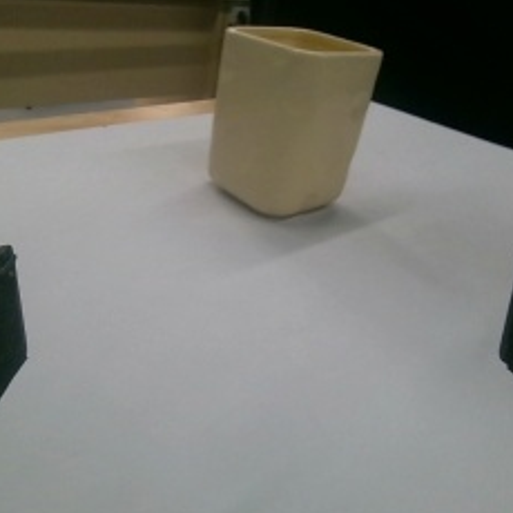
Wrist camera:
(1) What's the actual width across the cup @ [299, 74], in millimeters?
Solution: 100
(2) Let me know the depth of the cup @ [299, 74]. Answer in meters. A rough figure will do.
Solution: 0.28
